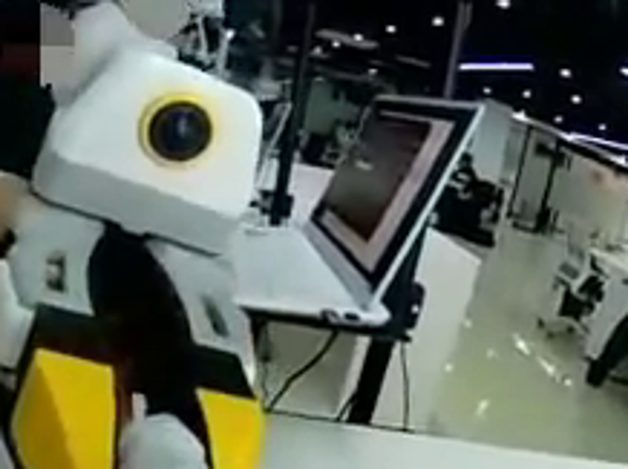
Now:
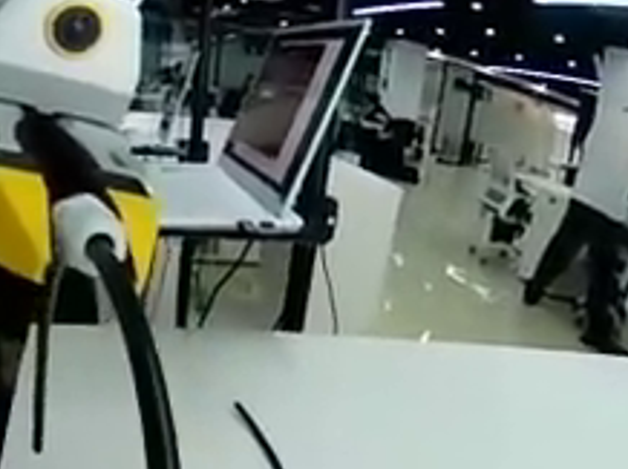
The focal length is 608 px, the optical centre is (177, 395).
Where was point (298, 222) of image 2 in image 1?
[384, 316]
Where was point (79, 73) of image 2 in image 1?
[179, 187]
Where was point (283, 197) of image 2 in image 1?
[373, 286]
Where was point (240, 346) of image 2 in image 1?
[307, 439]
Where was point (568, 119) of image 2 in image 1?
out of view
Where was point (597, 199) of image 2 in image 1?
out of view
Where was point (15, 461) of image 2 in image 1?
out of view
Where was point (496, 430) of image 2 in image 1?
out of view
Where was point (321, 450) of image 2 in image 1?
out of view
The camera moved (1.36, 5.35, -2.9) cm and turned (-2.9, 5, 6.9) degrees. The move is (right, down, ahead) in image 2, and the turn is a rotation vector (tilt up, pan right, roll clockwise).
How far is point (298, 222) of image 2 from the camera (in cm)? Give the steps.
Match in image 1: (384, 316)
Lens distortion: too large to triangulate
Depth ≈ 62.9 cm
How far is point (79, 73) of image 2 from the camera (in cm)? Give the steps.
Match in image 1: (179, 187)
Lens distortion: too large to triangulate
Depth ≈ 23.5 cm
